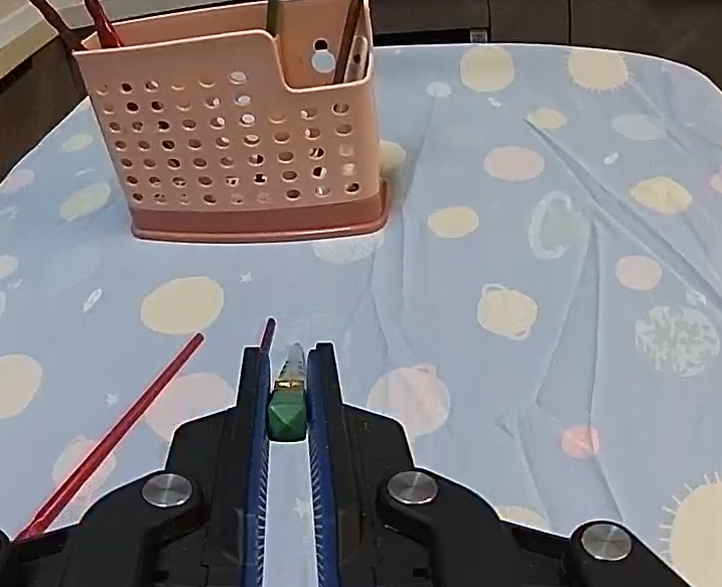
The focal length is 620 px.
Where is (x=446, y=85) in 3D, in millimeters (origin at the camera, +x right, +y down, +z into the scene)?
(82, -191, 554)

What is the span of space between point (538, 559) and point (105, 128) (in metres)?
0.385

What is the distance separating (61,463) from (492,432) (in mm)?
215

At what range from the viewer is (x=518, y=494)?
0.855 feet

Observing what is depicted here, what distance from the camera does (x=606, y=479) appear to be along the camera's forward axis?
10.17 inches

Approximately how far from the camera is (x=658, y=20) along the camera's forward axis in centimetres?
77.8

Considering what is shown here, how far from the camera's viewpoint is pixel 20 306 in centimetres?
38.3

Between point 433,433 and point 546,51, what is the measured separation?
0.417m

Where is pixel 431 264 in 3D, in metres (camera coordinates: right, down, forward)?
(0.043, -0.017, 0.380)

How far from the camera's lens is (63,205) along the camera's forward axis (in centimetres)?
47.5

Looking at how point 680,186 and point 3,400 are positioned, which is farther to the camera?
point 680,186

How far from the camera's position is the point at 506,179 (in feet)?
1.431

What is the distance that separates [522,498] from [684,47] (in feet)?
2.679

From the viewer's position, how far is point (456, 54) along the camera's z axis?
560 mm

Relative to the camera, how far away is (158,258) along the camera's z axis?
41.1cm

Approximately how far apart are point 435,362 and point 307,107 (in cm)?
16.3

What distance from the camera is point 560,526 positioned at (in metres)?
0.246

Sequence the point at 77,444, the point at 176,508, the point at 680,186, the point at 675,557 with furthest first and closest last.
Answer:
1. the point at 680,186
2. the point at 77,444
3. the point at 675,557
4. the point at 176,508

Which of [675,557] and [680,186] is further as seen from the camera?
[680,186]

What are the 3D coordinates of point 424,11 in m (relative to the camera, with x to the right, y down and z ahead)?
(0.097, -0.394, 0.819)

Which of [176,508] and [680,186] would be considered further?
[680,186]

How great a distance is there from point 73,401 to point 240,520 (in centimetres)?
28.4

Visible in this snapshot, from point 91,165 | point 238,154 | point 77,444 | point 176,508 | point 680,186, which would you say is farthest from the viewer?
point 91,165
